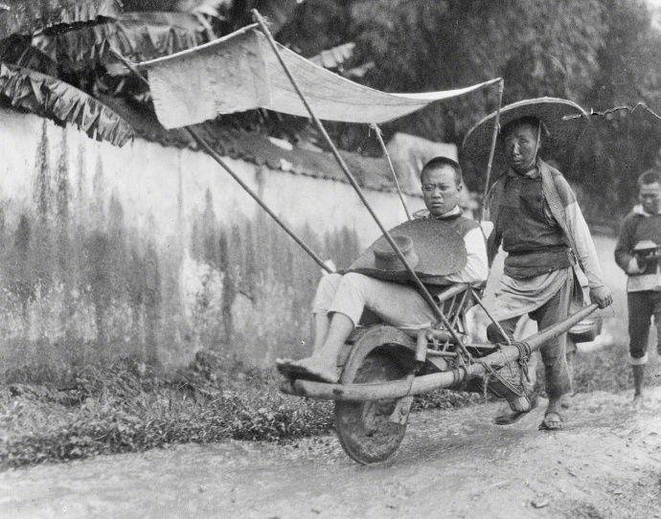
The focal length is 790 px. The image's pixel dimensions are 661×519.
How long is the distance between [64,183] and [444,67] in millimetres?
4674

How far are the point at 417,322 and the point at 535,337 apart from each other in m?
1.14

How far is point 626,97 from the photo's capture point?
34.8ft

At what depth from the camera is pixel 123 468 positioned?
4.43 metres

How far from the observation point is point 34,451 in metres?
4.54

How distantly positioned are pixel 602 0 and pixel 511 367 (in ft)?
22.1

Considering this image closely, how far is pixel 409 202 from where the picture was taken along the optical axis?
984 centimetres

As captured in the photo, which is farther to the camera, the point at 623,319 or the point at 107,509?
the point at 623,319

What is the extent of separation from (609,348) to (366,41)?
5.92m

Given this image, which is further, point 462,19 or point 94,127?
point 462,19

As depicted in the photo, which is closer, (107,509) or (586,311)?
(107,509)

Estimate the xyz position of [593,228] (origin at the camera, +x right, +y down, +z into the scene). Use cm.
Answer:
(423, -50, 1277)

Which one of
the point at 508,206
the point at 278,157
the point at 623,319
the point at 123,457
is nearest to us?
the point at 123,457

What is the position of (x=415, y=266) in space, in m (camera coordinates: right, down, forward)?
(0.47, 0.04, 4.40)

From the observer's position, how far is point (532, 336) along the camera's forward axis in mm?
5234

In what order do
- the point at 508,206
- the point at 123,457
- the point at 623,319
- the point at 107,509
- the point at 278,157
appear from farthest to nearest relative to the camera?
1. the point at 623,319
2. the point at 278,157
3. the point at 508,206
4. the point at 123,457
5. the point at 107,509

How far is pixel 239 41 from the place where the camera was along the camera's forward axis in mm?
3607

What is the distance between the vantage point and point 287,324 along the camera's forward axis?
8.24m

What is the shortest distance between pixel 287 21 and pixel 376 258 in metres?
5.34

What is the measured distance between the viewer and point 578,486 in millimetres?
4133

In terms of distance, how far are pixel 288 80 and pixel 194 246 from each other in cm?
375

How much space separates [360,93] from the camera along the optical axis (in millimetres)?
4156

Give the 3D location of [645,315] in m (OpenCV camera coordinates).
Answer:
(2.75, 0.49, 6.94)
